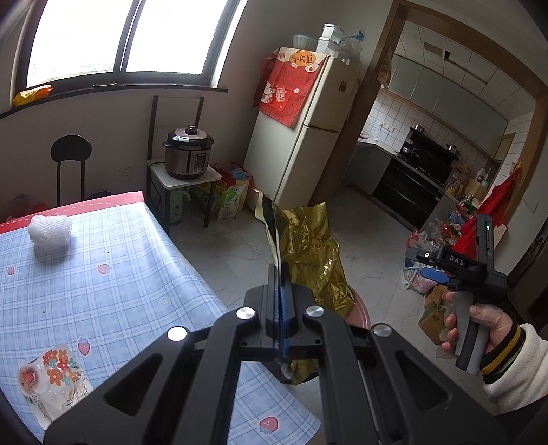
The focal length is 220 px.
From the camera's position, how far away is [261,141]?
1.544 metres

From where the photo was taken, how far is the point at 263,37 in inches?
45.79

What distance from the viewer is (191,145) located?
1.021 metres

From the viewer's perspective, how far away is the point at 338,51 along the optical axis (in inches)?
41.59

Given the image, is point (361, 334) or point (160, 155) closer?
point (361, 334)

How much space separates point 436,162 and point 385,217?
1.217m

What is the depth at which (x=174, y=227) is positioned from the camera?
1.415m

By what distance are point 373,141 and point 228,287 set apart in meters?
2.754

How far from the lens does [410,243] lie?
2.058 metres

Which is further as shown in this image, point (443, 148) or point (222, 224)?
point (443, 148)

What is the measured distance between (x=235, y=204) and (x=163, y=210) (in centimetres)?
54.2

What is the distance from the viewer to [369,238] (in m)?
2.163

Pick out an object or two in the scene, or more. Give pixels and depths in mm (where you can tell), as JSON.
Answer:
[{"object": "gold foil wrapper", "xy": [312, 251]}, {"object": "fridge", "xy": [311, 146], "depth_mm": 1422}, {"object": "table", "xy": [111, 273], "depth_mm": 304}, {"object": "white foam net", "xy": [49, 230]}, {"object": "red cloth", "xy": [290, 86], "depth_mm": 1239}, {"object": "flowered plastic package", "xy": [52, 374]}]

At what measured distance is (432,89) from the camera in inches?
79.10

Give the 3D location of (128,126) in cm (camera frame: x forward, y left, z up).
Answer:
(97.9, 87.1, 56.5)

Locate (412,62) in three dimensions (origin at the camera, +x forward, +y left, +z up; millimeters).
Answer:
(2018, -2041, 2346)

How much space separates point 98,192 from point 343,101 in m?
1.774
